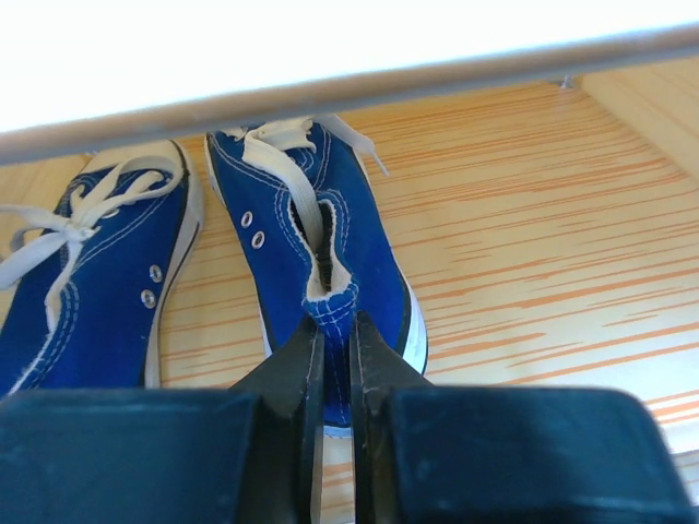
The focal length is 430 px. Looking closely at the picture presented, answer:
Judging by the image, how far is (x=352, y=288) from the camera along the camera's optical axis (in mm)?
125

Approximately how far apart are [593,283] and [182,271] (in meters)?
0.223

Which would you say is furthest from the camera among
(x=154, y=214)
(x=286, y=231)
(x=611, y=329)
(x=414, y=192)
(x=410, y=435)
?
(x=414, y=192)

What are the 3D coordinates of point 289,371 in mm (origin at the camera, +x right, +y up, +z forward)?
(-11, -22, 90)

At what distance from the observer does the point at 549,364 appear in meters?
0.191

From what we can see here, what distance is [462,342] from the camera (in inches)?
7.99

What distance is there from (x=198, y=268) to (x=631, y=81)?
12.33 inches

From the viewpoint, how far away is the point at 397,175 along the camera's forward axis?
11.48 inches

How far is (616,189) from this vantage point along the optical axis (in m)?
0.264

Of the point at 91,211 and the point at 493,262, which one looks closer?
the point at 91,211

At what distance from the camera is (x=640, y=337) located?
7.70 inches

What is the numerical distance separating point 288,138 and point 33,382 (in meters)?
0.124

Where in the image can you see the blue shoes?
(317,251)

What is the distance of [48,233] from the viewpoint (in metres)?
0.196

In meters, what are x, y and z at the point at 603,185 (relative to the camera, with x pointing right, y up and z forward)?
(0.164, 0.052, 0.268)

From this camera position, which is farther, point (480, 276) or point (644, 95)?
point (644, 95)

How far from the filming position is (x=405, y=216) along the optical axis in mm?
264

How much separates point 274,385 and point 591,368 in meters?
0.164
